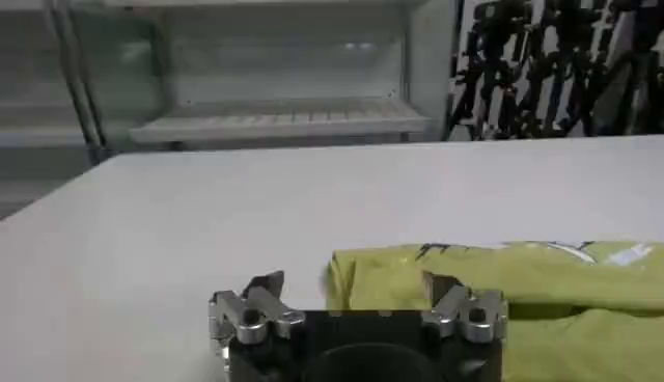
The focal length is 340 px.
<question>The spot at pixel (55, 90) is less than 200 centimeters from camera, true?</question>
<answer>Yes.</answer>
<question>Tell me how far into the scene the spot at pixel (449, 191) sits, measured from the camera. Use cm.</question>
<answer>Somewhere near 43.1 centimeters.</answer>
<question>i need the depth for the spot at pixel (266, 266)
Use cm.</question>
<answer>29.9 centimeters.</answer>
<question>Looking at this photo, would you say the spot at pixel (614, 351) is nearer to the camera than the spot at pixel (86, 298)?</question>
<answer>Yes.</answer>
